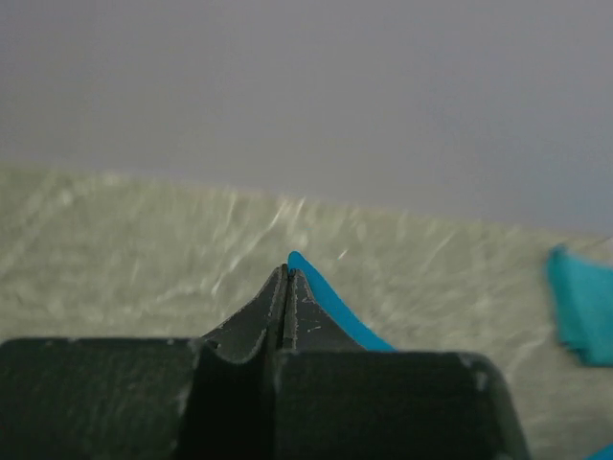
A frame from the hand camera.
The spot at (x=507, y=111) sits 46.2 cm from the camera.
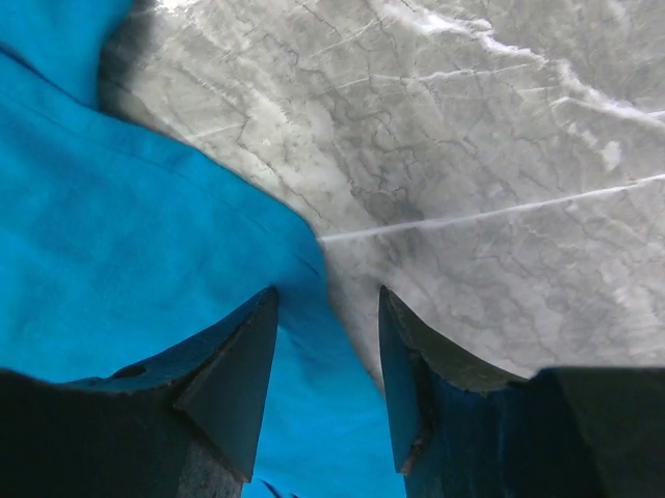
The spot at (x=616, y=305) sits 15.1 cm from the camera.
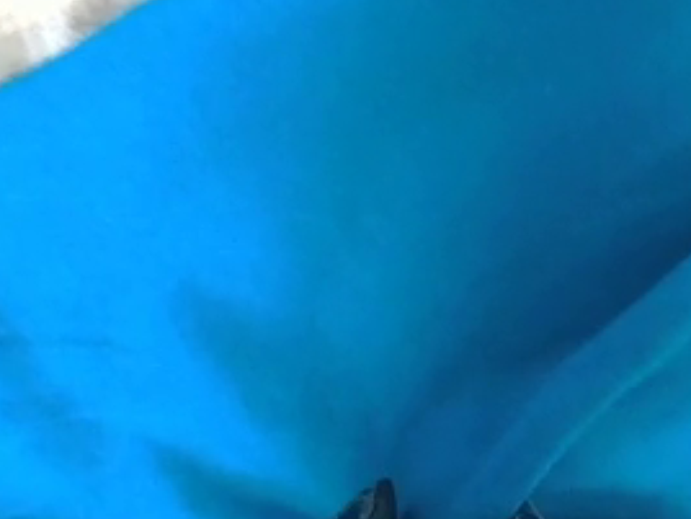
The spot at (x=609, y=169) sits 14.8 cm from the camera.
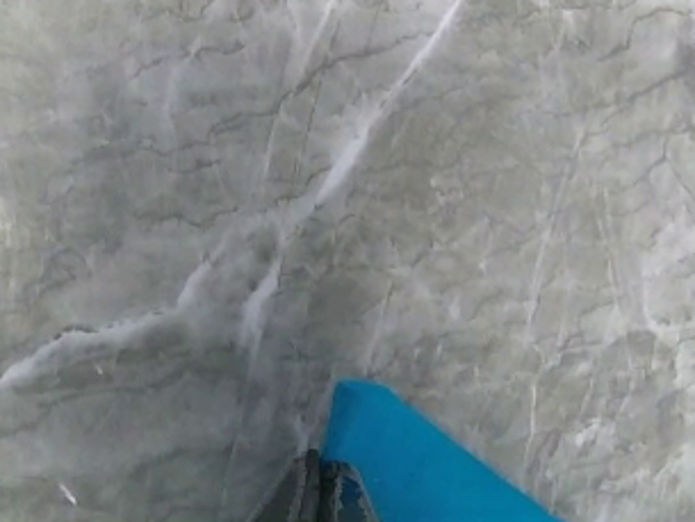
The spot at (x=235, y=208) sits 20.7 cm from the camera.
